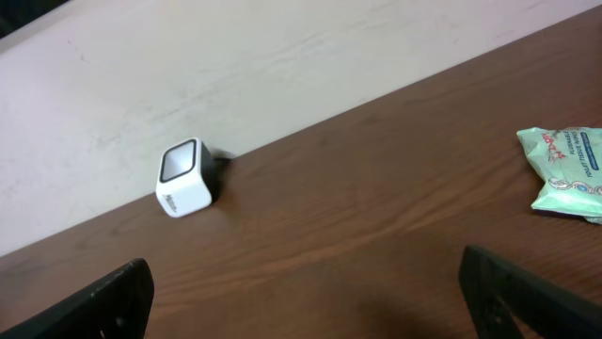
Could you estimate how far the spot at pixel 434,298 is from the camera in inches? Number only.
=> 9.7
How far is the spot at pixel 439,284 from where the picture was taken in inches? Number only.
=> 9.9
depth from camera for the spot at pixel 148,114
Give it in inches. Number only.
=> 23.4
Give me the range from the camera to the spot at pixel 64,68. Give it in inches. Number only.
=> 21.7
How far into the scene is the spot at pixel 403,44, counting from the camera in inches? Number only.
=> 21.3
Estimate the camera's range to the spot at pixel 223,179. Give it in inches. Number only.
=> 22.8
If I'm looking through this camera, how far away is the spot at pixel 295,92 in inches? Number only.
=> 22.8
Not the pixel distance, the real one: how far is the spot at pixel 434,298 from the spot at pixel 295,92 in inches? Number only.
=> 17.0
